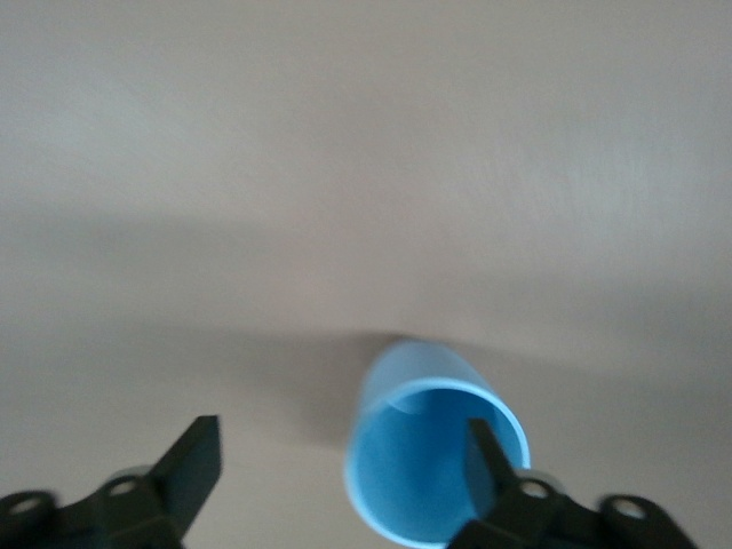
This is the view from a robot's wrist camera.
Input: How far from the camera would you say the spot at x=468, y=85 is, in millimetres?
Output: About 255 millimetres
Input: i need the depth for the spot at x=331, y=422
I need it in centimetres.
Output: About 28.5 centimetres
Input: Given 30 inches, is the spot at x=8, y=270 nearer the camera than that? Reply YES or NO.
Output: YES
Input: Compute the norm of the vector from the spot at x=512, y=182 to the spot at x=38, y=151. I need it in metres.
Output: About 0.285 metres
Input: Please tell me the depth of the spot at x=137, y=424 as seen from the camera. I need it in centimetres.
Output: About 28.8 centimetres
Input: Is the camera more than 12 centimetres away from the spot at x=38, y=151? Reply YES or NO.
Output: YES
